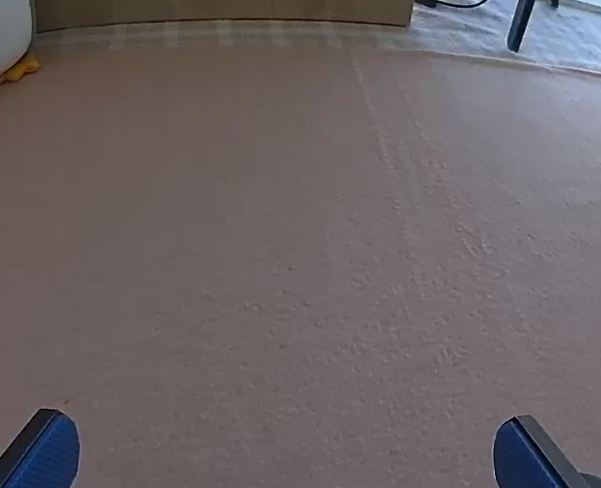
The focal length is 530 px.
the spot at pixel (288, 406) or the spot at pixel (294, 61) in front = spot at pixel (288, 406)
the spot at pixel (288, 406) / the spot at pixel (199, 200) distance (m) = 0.140
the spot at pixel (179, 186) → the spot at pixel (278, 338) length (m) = 0.121
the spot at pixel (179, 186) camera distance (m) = 0.325
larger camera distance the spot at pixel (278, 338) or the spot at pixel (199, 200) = spot at pixel (199, 200)
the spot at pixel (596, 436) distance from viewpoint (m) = 0.246
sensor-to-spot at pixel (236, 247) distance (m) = 0.300
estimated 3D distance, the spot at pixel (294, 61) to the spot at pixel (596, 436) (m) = 0.358
